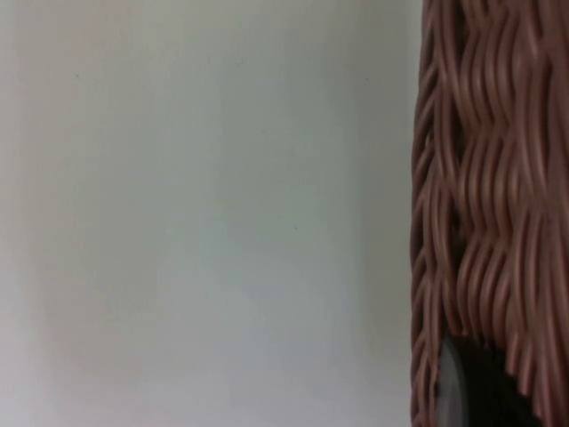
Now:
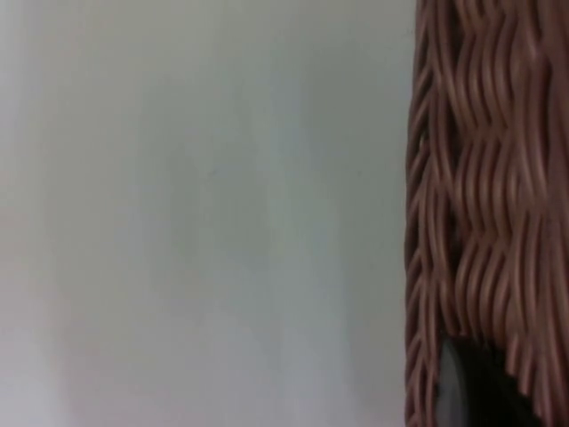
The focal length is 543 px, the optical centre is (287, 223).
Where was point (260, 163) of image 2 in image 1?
[272, 67]
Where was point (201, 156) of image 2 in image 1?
[224, 55]
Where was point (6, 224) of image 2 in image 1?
[73, 90]
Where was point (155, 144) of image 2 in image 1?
[187, 42]
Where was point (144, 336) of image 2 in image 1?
[173, 192]
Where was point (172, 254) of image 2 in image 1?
[197, 131]
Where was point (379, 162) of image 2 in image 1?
[374, 79]
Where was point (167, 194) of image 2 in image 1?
[196, 83]
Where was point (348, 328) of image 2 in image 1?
[339, 214]
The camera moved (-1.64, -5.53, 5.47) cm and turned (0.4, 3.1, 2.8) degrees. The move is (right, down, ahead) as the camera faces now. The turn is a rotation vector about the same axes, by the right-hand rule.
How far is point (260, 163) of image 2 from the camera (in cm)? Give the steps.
In image 1: (272, 67)
Lens distortion: small
With the camera's turn undone = (272, 67) rotated by (-0.4, -3.1, -2.8) degrees = (235, 72)
Parallax in y = 72 - 163 = -91 px
Pixels from centre = 72 - 223 = -151 px
Depth = (focal length × move down - pixels from centre × move ahead) / parallax = (543 × (-5.53) - (-151) × 5.47) / (-91) = (-3002.79 - (-825.97)) / (-91) = -2176.82 / (-91) = 23.9 cm
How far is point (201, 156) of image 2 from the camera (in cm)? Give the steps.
In image 1: (224, 55)
Lens distortion: small
With the camera's turn undone = (224, 55) rotated by (-0.4, -3.1, -2.8) degrees = (186, 62)
Parallax in y = 62 - 156 = -94 px
Pixels from centre = 62 - 223 = -161 px
Depth = (focal length × move down - pixels from centre × move ahead) / parallax = (543 × (-5.53) - (-161) × 5.47) / (-94) = (-3002.79 - (-880.67)) / (-94) = -2122.12 / (-94) = 22.6 cm
